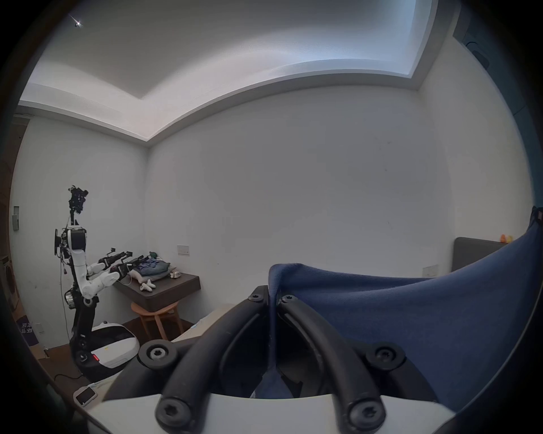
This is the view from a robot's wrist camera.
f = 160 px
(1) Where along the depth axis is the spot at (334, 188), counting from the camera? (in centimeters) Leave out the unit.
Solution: 103.2
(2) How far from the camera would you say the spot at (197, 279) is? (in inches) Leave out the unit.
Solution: 53.1
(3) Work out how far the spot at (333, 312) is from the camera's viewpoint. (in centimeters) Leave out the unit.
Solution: 12.6
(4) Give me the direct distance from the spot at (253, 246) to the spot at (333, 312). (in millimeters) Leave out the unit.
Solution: 1091
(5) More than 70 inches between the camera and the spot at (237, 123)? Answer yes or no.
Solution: no
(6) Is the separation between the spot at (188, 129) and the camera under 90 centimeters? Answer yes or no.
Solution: no
